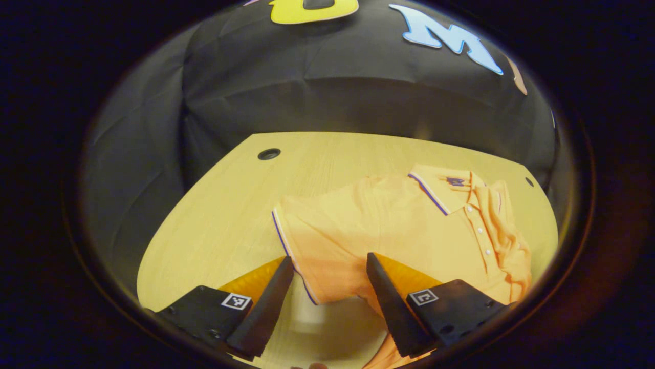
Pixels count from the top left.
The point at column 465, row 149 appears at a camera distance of 393 mm.
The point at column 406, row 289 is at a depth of 76 mm.
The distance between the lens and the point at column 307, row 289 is 134 mm.
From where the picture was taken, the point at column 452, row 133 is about 393 mm away.
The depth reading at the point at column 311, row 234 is 190 mm.
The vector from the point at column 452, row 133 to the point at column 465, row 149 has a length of 81 mm.
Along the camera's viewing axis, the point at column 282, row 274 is 110 mm out.
